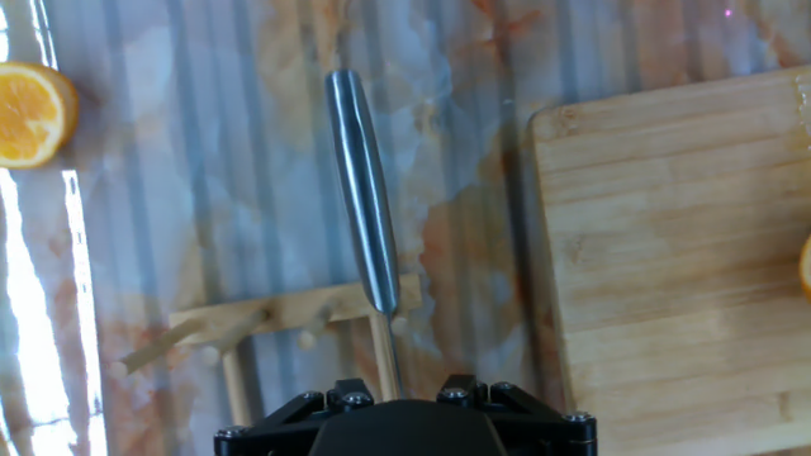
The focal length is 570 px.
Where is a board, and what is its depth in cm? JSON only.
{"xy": [674, 165], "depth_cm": 35.1}
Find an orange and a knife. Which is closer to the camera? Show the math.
Orange: at (38, 93), depth: about 33.1 cm
Knife: at (364, 198), depth: about 26.9 cm
Comparison: 26.9 < 33.1
Closer to the camera: knife
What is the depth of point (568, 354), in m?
0.36
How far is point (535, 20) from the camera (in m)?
0.36
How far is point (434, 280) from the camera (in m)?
0.37
